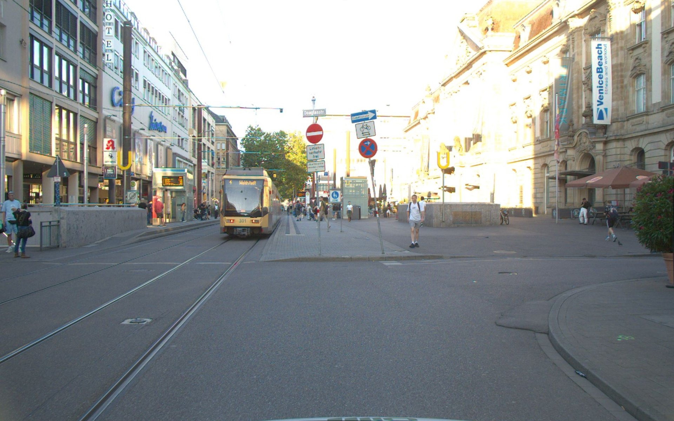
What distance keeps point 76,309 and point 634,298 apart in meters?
8.81

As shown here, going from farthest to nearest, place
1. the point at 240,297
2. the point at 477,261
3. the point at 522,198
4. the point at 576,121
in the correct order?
the point at 522,198
the point at 576,121
the point at 477,261
the point at 240,297

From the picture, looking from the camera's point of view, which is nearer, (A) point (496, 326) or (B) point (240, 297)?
(A) point (496, 326)

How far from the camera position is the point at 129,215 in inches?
1124

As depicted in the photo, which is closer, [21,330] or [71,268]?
[21,330]

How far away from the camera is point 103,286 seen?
11155 millimetres

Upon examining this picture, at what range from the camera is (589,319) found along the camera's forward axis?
7610 mm

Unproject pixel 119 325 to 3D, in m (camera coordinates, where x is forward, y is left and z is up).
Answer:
(7.45, 2.93, -1.48)

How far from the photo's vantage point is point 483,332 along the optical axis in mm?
6992

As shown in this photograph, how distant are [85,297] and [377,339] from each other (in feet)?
19.1

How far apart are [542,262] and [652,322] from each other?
8409 millimetres

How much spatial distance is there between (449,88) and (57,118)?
54.3 metres

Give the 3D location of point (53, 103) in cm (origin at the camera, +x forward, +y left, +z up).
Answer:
(3708, 1891, 647)

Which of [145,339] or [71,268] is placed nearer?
[145,339]

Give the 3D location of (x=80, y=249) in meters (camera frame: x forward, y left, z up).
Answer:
(20.56, 9.49, -1.46)

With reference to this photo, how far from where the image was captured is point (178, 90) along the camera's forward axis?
78.8m

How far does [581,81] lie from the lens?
47.3 m

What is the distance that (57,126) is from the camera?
123ft

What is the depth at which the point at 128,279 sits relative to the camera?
12.3 meters

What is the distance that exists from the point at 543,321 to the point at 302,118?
36.2 feet

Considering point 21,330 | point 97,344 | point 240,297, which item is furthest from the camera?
point 240,297

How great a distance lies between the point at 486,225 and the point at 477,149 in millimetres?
33815

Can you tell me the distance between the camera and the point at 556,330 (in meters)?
7.02
